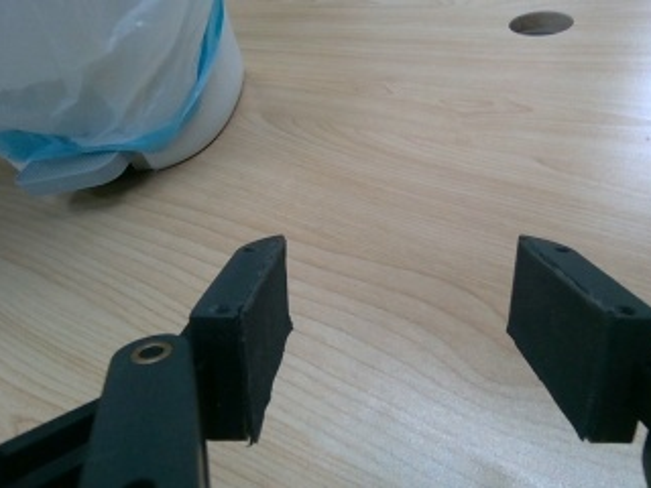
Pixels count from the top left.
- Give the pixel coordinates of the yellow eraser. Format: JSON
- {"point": null}
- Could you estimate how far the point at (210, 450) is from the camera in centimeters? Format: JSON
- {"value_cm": 16.8}
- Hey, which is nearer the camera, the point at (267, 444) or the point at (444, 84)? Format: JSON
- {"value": "point at (267, 444)"}
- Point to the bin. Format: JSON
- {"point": [190, 100]}
